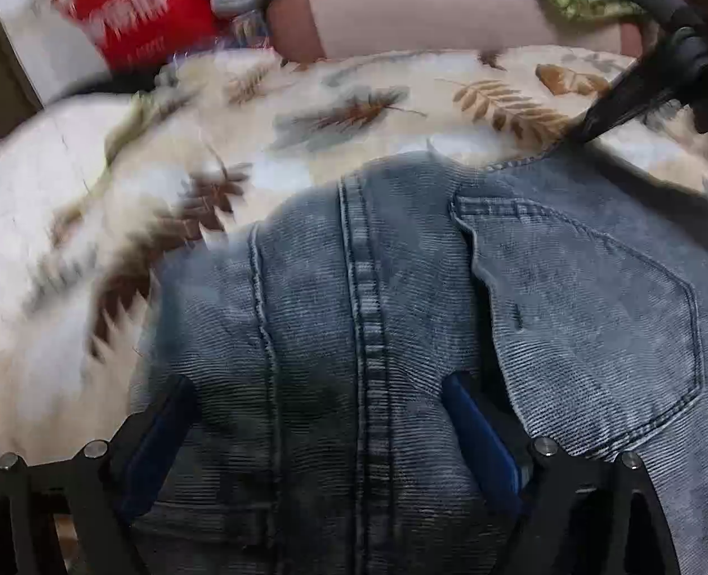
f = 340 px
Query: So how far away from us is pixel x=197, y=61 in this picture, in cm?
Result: 46.7
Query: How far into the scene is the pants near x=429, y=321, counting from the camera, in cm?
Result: 9.7
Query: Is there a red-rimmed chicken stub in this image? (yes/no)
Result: No.
